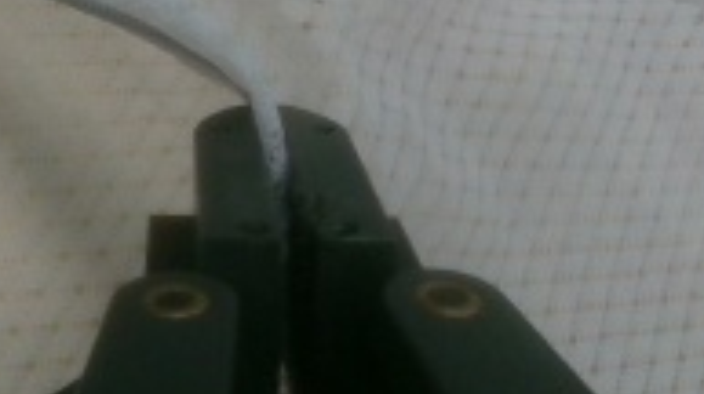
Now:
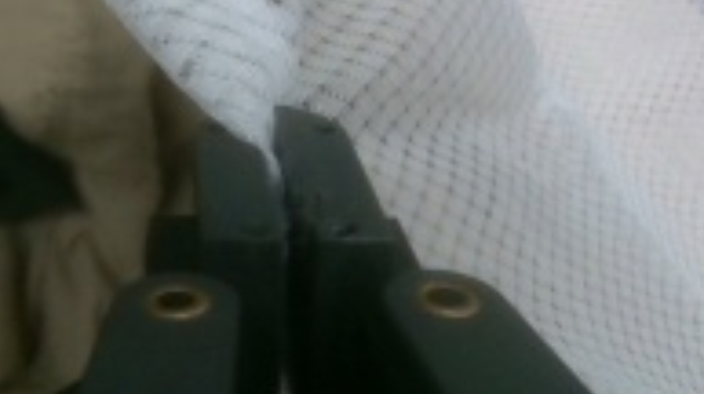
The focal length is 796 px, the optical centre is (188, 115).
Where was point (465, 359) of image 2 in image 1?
on the gripper
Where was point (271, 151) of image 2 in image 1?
on the gripper
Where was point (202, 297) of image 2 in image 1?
on the gripper
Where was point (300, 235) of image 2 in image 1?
on the gripper
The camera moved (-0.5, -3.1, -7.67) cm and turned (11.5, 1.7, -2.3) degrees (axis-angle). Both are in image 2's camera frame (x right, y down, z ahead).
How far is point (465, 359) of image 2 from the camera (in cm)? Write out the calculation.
Match in image 1: it moves with the camera, so can't triangulate
Estimated depth ≈ 6.0 cm
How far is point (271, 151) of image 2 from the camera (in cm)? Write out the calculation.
Match in image 1: it moves with the camera, so can't triangulate
Estimated depth ≈ 9.7 cm
